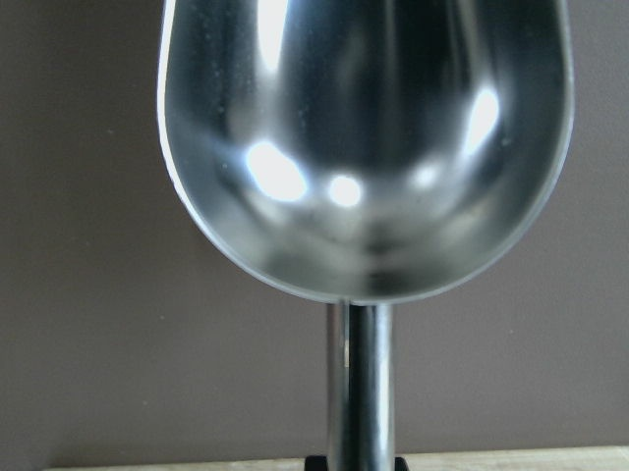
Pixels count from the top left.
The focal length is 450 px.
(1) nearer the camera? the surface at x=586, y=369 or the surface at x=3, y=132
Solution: The surface at x=3, y=132
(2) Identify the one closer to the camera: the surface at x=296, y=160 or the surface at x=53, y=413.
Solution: The surface at x=296, y=160
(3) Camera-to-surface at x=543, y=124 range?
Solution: Roughly 11.6 centimeters
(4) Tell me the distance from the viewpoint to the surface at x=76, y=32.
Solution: Roughly 15.8 centimeters
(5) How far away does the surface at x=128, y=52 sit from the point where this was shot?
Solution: Roughly 16.1 centimeters
